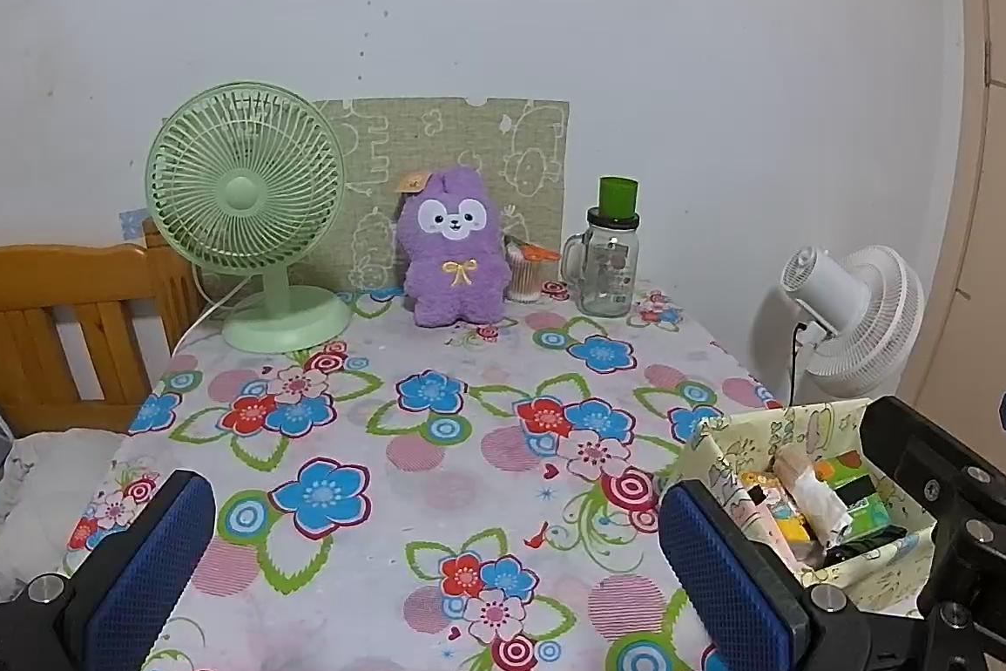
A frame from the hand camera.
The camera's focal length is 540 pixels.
If you packed items into a bag while scanning the picture left to right, would the green desk fan go in after the green lid?
no
Which way, right or left in the image, would the purple plush toy be shoved if the green lid were pushed straight into it?
left
After a pan to centre the green desk fan that goes twice as far as needed, on which side of centre does the green desk fan end up, left or right?
right
